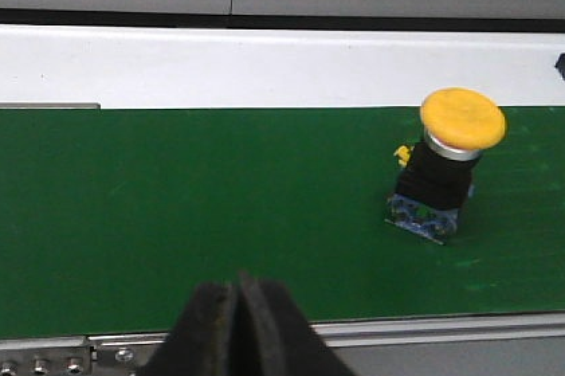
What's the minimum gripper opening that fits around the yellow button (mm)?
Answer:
38 mm.
